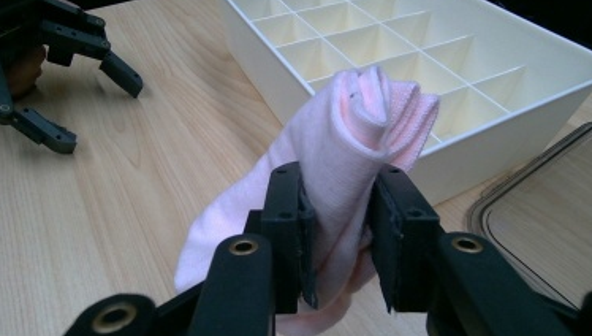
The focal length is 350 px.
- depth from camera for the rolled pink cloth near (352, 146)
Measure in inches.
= 3.2
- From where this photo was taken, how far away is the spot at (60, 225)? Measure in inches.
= 9.2
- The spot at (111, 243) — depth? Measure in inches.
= 8.8
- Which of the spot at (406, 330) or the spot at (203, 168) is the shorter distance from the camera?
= spot at (406, 330)
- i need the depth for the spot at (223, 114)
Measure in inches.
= 12.2
